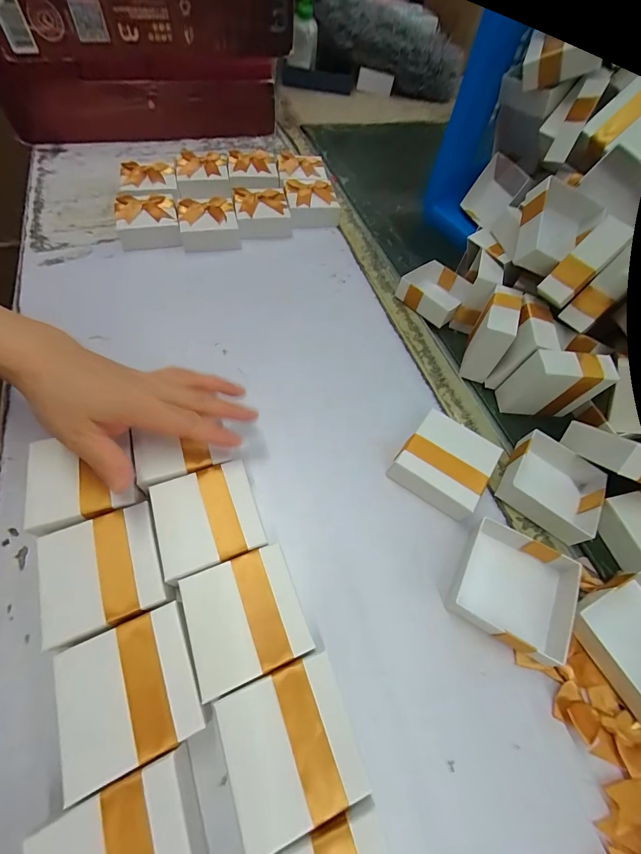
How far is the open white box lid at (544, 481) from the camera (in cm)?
29.9
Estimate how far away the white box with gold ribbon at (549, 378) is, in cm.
32.9
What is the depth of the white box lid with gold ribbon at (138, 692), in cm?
20.6
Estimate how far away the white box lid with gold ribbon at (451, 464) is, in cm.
29.7
